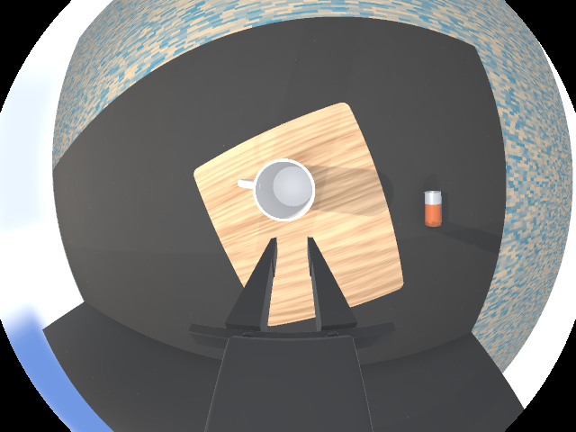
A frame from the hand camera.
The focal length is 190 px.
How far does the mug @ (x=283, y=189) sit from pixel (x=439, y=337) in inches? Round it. About 24 inches.
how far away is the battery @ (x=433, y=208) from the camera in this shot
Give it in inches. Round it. Close to 10 inches.
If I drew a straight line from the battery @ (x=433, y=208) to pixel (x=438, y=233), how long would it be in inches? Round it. Looks like 3 inches.
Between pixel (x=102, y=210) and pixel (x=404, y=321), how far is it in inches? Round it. Around 37 inches.
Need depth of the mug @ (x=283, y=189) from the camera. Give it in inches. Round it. That's 13 inches.
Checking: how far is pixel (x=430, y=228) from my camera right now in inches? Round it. I'd estimate 12 inches.
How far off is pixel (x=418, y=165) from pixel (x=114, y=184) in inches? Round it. Just about 29 inches.
